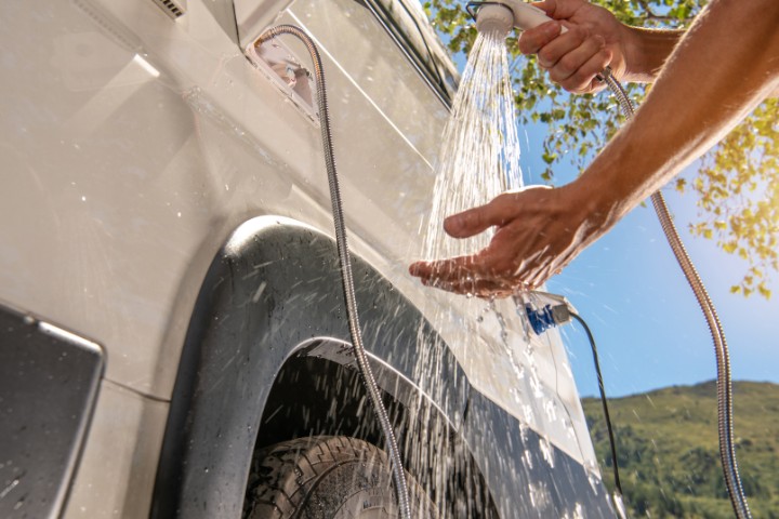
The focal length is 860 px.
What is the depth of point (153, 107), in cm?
116.7
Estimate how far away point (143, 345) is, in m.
1.082
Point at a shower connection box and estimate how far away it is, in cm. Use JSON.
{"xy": [286, 75], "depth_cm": 141.4}
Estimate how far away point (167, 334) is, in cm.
111.3
